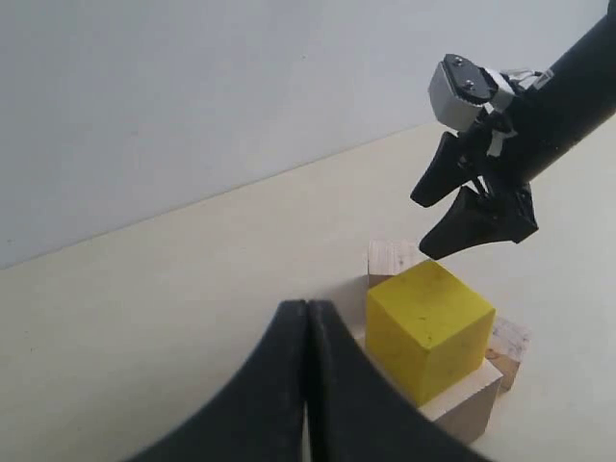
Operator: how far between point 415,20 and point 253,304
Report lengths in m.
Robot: 0.464 m
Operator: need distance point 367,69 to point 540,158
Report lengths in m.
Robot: 0.429 m
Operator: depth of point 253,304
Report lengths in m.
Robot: 0.507 m
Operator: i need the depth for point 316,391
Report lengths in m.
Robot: 0.089 m
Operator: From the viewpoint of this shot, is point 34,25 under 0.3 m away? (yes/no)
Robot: no
